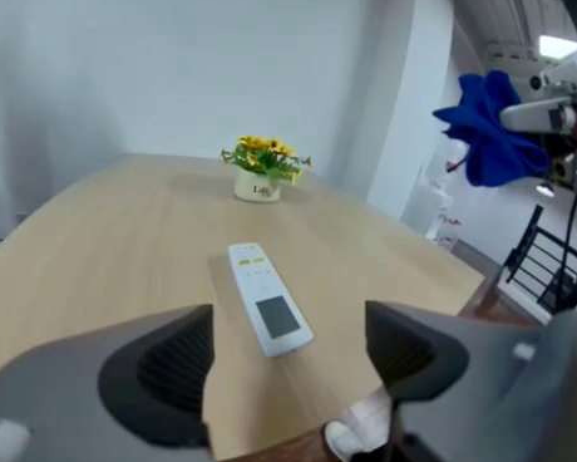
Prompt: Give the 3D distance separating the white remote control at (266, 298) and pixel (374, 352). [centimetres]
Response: 12.8cm

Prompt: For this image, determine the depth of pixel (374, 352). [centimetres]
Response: 8.3cm

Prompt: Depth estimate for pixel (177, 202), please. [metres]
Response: 0.364m

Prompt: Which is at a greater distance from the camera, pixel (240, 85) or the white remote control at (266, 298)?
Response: pixel (240, 85)

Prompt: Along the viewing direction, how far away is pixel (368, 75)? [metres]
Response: 0.878m

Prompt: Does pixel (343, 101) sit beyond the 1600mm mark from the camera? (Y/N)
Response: N

